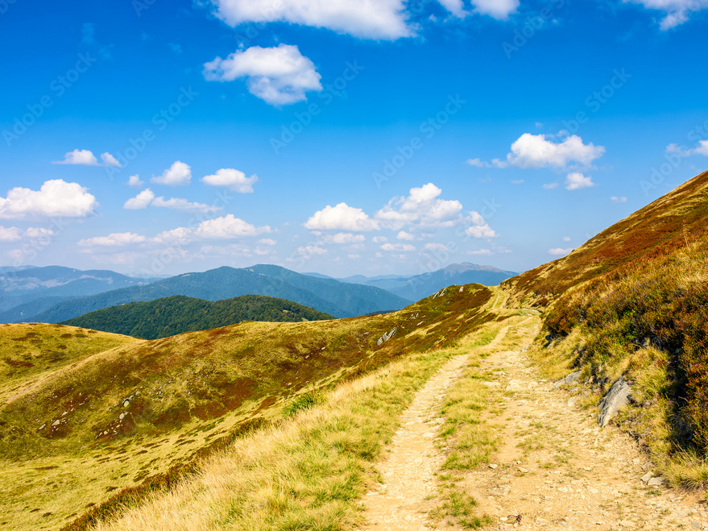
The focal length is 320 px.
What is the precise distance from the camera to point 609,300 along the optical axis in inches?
530

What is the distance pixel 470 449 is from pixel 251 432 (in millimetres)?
11184

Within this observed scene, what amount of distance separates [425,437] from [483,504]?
13.9 ft

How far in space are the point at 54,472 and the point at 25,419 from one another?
32.0 m

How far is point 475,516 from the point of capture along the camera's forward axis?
6457 millimetres

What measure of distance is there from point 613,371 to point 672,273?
13.6ft

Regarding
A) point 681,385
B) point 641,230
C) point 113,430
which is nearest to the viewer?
point 681,385

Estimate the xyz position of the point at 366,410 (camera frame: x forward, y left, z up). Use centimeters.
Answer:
(1271, -51, -576)

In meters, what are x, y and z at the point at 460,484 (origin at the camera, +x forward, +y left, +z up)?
(7.87, -2.65, -5.43)

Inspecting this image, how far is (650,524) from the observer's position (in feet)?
17.4

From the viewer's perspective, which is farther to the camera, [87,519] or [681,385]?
[87,519]

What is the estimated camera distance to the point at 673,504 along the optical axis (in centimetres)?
555

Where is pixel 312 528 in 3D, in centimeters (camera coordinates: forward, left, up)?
(635, 79, -518)

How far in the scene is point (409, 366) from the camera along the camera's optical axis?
2061 cm

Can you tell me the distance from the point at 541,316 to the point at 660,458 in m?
28.1

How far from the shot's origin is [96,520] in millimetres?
11153

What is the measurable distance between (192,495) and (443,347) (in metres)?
24.3

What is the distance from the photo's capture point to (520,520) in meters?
6.13

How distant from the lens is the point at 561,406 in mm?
11348

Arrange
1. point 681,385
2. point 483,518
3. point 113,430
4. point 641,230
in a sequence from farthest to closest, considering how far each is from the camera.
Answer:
point 113,430
point 641,230
point 681,385
point 483,518

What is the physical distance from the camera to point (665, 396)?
26.0 ft

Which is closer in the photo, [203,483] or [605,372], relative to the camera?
[203,483]

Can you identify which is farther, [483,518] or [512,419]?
[512,419]
